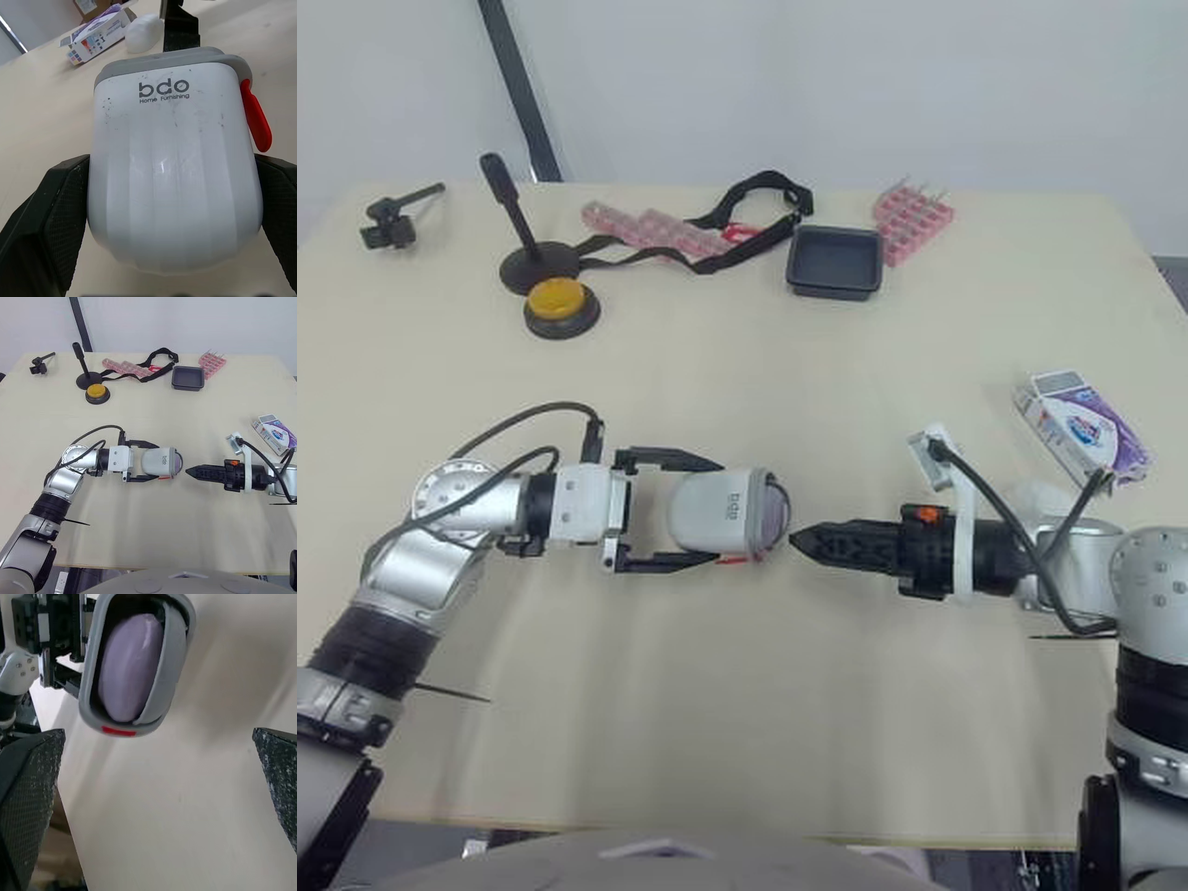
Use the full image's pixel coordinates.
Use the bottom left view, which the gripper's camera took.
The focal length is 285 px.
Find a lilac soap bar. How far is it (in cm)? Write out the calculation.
Pixel: (127, 672)
Edge pixels: (118, 721), (140, 613)
Size in pixels = sqrt((140 - 118)^2 + (721 - 613)^2) = 110 px
Physical size: about 4.7 cm
Distance = focal length * physical size / size in pixels = 285 * 4.7 / 110 = 12.2 cm
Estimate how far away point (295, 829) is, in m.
0.078
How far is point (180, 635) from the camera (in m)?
0.121
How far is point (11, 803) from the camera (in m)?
0.061
